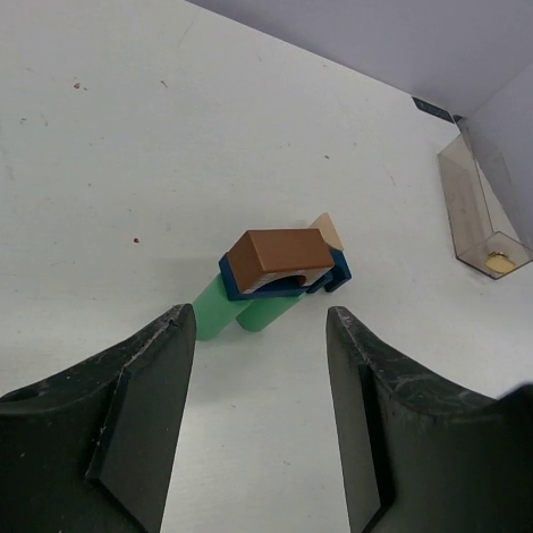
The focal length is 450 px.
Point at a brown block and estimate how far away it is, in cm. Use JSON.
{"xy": [267, 255], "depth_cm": 26.5}
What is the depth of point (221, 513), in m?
0.281
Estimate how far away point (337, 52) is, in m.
0.687
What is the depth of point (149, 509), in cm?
9.9
